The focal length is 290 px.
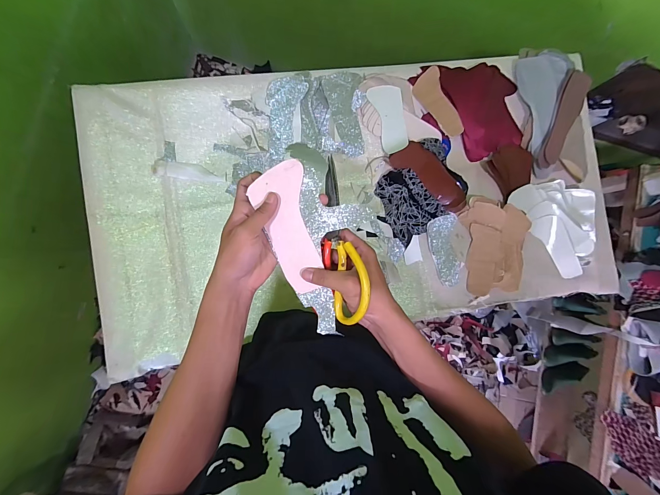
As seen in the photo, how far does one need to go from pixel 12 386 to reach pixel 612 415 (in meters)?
1.73

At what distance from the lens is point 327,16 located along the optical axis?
104.3 cm

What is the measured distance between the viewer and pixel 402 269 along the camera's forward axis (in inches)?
27.11

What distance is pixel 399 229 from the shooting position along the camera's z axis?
0.68 m

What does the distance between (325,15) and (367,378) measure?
1206 millimetres

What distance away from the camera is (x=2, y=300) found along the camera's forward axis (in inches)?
29.68

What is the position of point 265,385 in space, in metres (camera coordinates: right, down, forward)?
(-0.076, 0.163, 0.344)

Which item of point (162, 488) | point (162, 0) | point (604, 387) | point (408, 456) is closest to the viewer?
point (408, 456)

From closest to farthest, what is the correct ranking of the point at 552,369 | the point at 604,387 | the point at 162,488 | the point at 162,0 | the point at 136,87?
the point at 162,488
the point at 136,87
the point at 604,387
the point at 162,0
the point at 552,369

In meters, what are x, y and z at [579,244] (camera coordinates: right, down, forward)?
(0.602, -0.006, 0.704)

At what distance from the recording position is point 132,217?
613 mm

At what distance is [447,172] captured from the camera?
2.204 ft

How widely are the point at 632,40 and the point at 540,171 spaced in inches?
27.14

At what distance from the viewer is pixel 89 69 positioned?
0.83 metres

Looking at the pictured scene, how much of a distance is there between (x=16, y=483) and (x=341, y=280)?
1.37 m

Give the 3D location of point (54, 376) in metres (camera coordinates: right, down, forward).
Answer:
(-0.901, 0.423, 0.957)

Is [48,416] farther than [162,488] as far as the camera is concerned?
Yes

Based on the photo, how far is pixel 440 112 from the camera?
2.286ft

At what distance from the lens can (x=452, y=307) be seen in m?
0.70

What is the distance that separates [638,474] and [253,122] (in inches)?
54.76

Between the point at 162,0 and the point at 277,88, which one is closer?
the point at 277,88

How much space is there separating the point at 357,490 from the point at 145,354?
0.57 metres

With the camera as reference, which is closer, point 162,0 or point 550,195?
point 550,195
